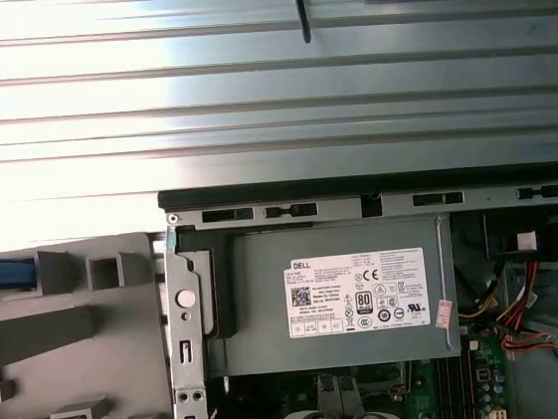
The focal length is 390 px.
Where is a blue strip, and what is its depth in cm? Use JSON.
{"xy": [12, 274], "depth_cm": 30.4}
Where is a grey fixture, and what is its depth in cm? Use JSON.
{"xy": [83, 329], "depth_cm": 35.0}
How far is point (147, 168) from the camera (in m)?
0.38
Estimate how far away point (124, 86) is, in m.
0.38
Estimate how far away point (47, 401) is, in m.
0.36
